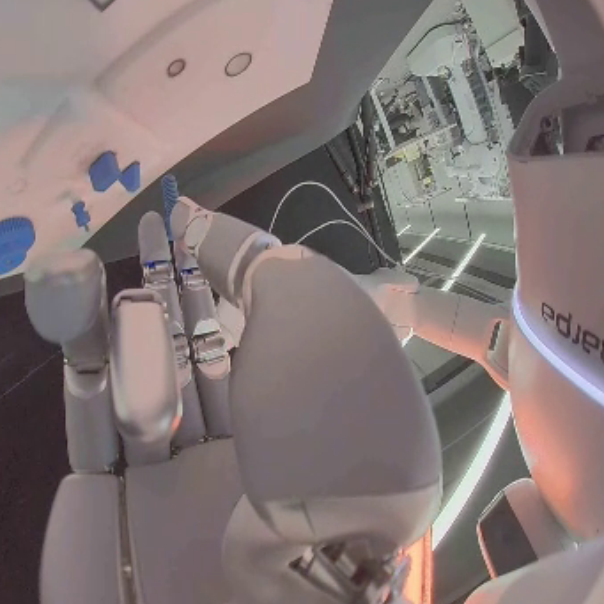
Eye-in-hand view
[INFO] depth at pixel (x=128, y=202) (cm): 23.8
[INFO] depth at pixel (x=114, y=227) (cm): 27.4
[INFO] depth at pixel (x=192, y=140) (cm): 21.0
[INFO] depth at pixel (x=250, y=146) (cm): 33.9
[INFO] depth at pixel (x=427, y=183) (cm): 320.9
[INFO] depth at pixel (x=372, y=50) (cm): 22.9
